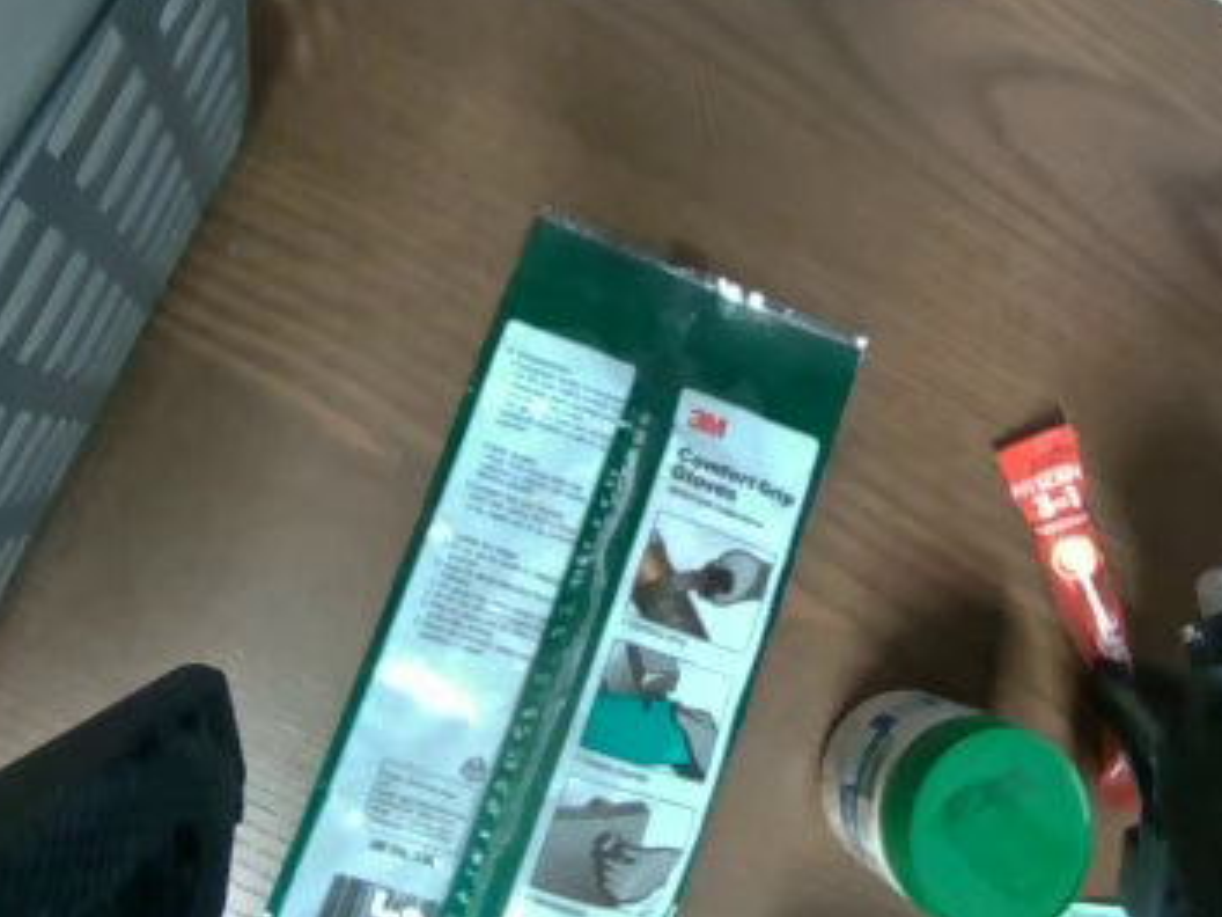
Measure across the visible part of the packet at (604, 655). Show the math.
True size ≈ 13.5 cm
Edges: (399, 577), (743, 708)
Size in the image = √((743 - 399)² + (708 - 577)²) = 368 px
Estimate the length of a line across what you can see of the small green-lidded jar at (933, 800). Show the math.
True size ≈ 9.8 cm
Edges: (826, 747), (1084, 876)
Size in the image = √((1084 - 826)² + (876 - 747)²) = 288 px
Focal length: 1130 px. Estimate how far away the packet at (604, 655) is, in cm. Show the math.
Distance from the camera = focal length · true size / size in the image = 1130 · 13.5 / 368 = 41.5 cm
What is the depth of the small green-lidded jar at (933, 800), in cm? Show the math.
Distance from the camera = focal length · true size / size in the image = 1130 · 9.8 / 288 = 38.5 cm
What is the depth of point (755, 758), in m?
0.425
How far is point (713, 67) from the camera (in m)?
0.467
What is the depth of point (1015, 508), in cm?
46.9
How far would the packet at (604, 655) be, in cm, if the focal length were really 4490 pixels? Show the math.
Distance from the camera = focal length · true size / size in the image = 4490 · 13.5 / 368 = 164.7 cm
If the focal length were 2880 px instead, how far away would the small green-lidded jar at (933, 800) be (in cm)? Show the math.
Distance from the camera = focal length · true size / size in the image = 2880 · 9.8 / 288 = 98.0 cm
